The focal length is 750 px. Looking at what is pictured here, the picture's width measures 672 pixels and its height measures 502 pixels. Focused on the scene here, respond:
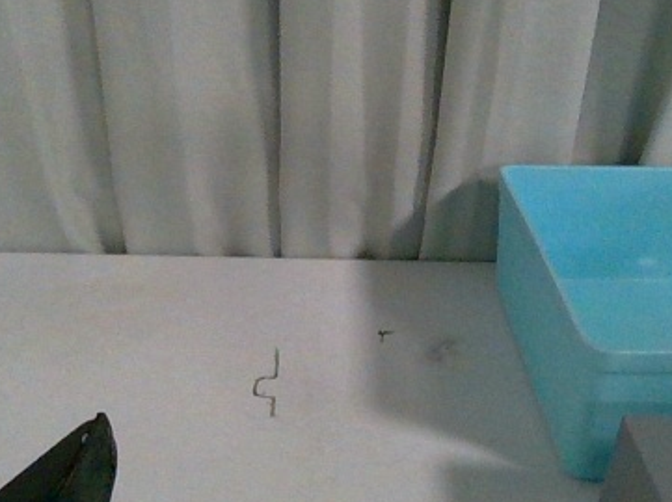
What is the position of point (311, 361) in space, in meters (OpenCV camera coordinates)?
(-0.017, 0.080, 0.532)

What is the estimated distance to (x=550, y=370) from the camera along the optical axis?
452 millimetres

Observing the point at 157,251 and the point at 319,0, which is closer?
the point at 319,0

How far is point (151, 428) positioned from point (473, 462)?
0.204 metres

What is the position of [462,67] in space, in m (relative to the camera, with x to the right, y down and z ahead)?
(0.092, -0.134, 0.547)

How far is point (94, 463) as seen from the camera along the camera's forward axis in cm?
9.2

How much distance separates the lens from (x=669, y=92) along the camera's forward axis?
0.566 m

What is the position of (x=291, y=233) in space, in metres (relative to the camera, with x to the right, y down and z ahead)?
(-0.038, -0.015, 0.640)

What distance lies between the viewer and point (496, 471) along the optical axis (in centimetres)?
44.3

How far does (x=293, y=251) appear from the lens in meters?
0.651

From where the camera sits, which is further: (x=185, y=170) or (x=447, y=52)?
(x=185, y=170)

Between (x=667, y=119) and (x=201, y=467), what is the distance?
1.413 feet

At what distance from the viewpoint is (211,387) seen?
1.658 feet

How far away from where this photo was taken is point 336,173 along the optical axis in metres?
0.601

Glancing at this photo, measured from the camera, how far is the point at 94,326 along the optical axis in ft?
1.845

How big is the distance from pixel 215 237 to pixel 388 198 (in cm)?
15.3

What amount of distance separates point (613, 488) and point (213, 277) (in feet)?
1.183

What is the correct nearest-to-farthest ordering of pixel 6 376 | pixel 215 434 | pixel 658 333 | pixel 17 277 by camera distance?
pixel 215 434, pixel 6 376, pixel 658 333, pixel 17 277

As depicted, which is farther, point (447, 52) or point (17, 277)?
point (17, 277)

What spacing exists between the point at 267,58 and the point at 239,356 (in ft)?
0.722

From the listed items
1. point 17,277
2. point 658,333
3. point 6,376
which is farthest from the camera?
point 17,277

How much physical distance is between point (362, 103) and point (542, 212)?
0.170 meters

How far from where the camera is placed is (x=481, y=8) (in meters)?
0.520
